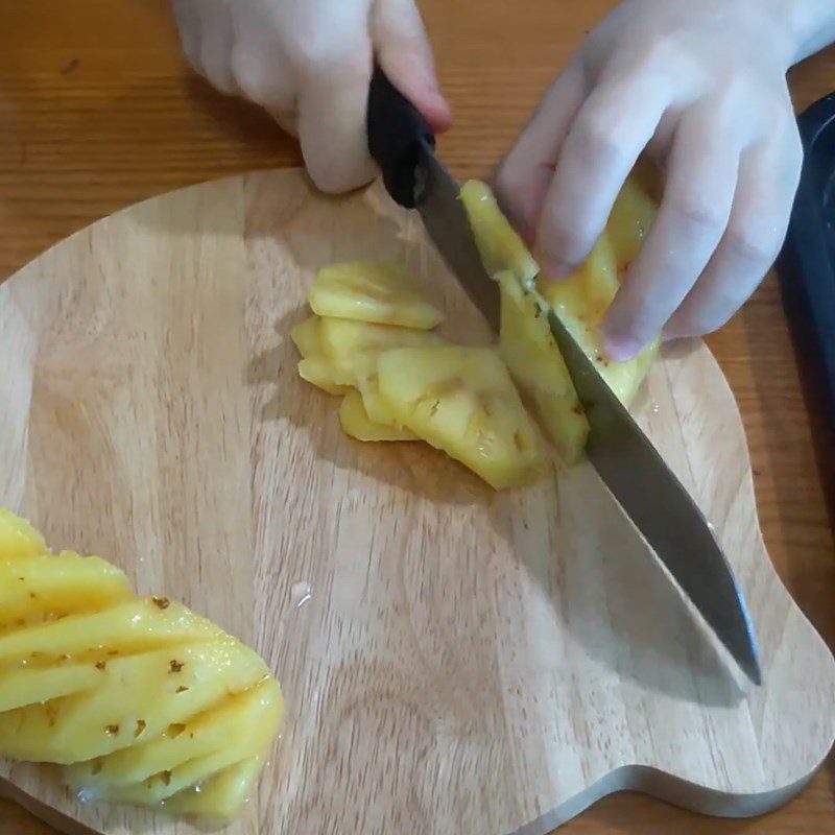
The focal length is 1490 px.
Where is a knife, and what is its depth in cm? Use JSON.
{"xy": [593, 394], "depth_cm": 43.8}
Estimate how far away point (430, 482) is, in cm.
45.2
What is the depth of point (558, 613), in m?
0.425
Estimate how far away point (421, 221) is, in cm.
50.6
